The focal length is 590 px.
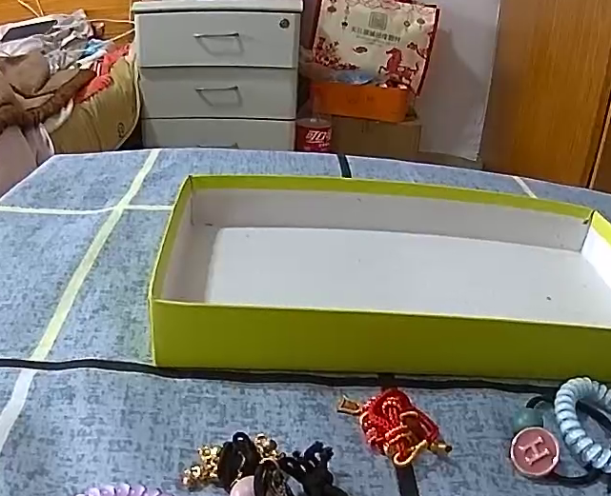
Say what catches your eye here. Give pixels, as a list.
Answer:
- small red knotted cord ornament (398,425)

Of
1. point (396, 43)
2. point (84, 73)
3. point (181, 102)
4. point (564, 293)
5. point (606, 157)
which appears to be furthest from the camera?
point (396, 43)

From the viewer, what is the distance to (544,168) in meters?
1.33

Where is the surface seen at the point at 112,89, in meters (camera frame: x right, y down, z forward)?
(-0.430, -0.386, 1.276)

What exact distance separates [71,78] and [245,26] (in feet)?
1.34

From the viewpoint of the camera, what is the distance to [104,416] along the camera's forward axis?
0.685 ft

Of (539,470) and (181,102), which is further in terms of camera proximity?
(181,102)

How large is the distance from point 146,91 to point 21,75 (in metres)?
0.31

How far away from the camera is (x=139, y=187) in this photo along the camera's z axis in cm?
41.9

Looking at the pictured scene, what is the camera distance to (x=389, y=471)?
0.20 meters

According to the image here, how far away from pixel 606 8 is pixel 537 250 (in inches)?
36.17

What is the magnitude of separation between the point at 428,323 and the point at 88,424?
14.0cm

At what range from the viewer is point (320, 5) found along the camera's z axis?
1591mm

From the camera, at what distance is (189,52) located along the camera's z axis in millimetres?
1333

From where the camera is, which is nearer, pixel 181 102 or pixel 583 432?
pixel 583 432

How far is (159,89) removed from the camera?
137.6cm

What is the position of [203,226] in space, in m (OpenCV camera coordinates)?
(-0.063, -0.015, 0.362)

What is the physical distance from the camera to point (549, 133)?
1.31 m
